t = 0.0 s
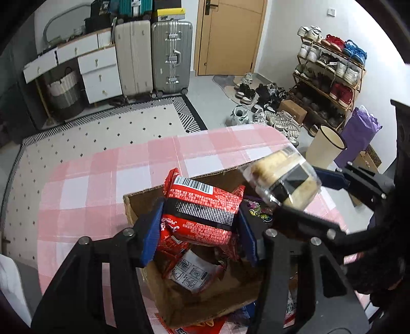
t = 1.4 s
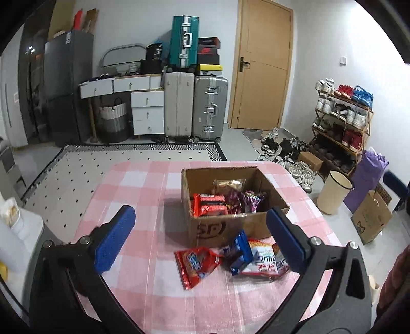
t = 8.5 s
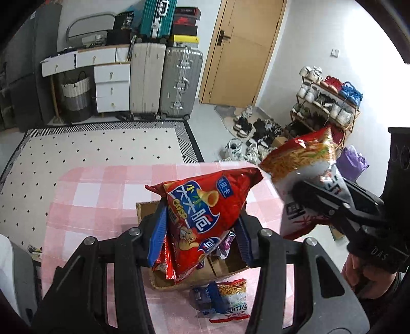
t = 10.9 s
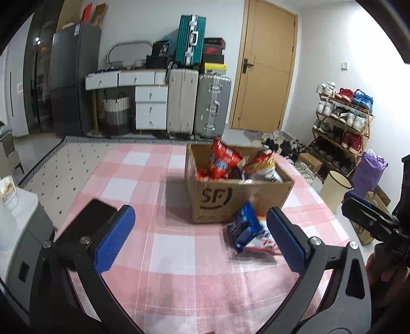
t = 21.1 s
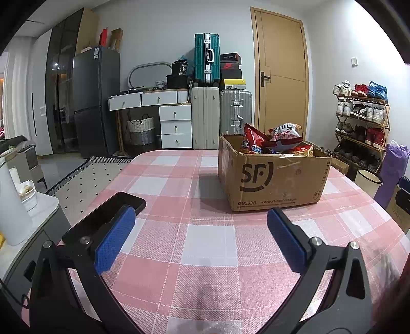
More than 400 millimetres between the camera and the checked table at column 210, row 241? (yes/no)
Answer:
No.
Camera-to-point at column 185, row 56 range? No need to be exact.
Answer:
1768 millimetres.
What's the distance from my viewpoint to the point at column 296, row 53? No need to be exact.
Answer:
1714 millimetres.
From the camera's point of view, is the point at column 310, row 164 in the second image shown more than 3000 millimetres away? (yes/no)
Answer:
No.
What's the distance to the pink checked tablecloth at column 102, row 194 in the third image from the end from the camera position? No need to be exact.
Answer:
359 millimetres.
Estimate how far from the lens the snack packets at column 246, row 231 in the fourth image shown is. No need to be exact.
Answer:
236 millimetres.
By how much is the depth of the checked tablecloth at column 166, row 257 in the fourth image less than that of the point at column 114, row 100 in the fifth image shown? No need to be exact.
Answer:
1291 millimetres.
